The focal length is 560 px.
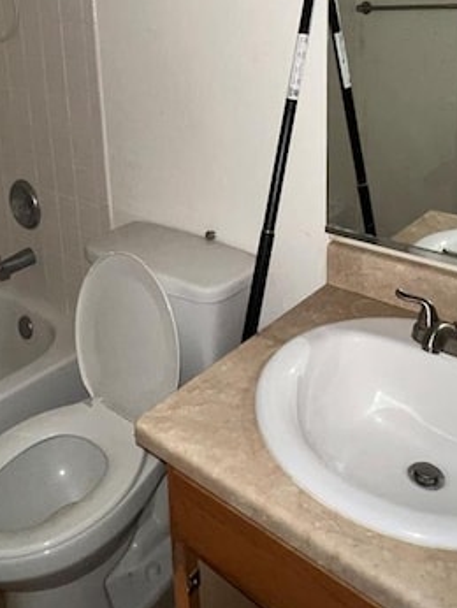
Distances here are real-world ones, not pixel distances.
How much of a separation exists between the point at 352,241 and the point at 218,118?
1.43 ft

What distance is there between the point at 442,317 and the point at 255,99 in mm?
586

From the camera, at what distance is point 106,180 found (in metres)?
1.68

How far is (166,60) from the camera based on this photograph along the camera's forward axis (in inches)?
52.2

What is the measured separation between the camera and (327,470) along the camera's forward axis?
81 centimetres

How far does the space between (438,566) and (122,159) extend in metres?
1.24

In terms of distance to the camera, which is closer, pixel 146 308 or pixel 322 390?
pixel 322 390

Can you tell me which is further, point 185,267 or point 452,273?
point 185,267

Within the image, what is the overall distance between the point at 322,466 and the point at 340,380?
0.25m

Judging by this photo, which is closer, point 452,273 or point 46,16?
point 452,273

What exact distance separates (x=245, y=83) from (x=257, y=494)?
831 millimetres

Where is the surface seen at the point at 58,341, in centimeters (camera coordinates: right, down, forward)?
(-55, 9, 192)

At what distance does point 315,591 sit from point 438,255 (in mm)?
578

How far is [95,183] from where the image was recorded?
1721mm

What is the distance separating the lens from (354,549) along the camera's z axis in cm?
73

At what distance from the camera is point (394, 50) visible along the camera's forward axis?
104cm

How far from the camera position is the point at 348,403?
1.04m

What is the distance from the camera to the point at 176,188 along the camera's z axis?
150 cm

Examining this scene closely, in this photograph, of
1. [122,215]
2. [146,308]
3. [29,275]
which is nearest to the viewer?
[146,308]

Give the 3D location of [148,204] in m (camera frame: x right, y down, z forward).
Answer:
(-0.23, -0.30, 1.59)

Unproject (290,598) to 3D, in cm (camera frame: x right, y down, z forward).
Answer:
(8, 33, 85)

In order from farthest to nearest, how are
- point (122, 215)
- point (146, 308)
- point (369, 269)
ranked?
point (122, 215) → point (146, 308) → point (369, 269)

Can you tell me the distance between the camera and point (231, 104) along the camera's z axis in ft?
4.13
